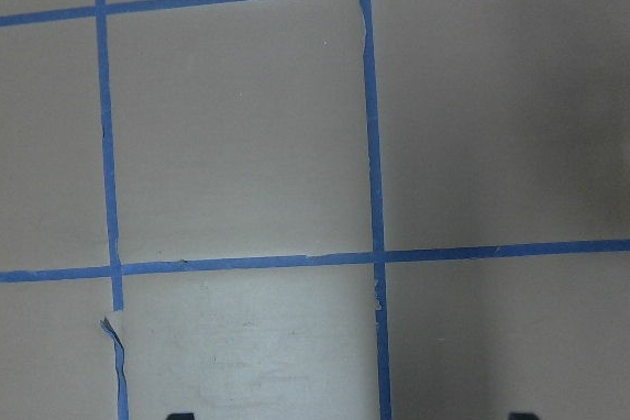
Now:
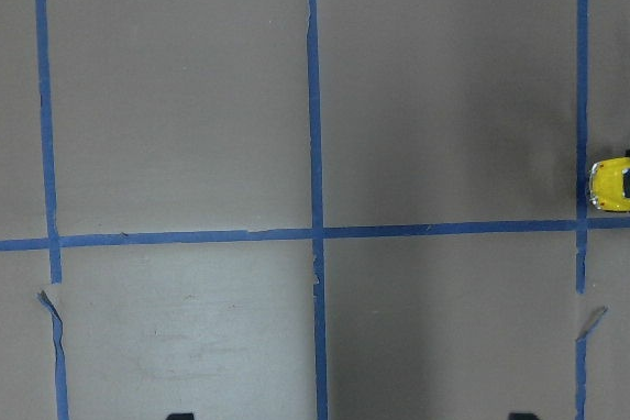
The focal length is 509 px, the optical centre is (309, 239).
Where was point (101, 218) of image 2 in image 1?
[161, 245]
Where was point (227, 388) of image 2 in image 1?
[287, 418]
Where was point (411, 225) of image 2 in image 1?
[478, 248]
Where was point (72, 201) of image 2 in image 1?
[133, 229]
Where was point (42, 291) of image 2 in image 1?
[105, 319]
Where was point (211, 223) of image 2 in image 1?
[269, 249]
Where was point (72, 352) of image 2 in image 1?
[133, 379]
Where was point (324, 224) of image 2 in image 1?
[386, 248]
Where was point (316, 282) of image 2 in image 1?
[378, 308]
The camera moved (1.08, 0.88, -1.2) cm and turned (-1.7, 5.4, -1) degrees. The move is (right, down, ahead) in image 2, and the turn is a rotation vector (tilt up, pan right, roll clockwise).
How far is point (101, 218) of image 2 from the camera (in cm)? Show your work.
In image 1: (161, 245)
Lens distortion: small
Corrected for the turn = (161, 245) rotated by (1.7, -5.4, 1) degrees = (107, 227)
Disparity in y = 227 − 218 = 9 px, too small to triangulate
Estimated depth ≈ 46.1 cm
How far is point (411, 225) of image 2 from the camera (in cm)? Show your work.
In image 1: (478, 248)
Lens distortion: small
Corrected for the turn = (478, 248) rotated by (1.7, -5.4, 1) degrees = (426, 235)
Disparity in x = 426 − 411 = 15 px
Pixels from centre = 426 − 309 = 117 px
Depth = (focal length × move right − pixels from centre × move ahead) ÷ disparity = (509 × 1.08 − 117 × (-1.2)) ÷ 15 = (549.72 − (-140.4)) ÷ 15 = 690.12 ÷ 15 = 46.0 cm
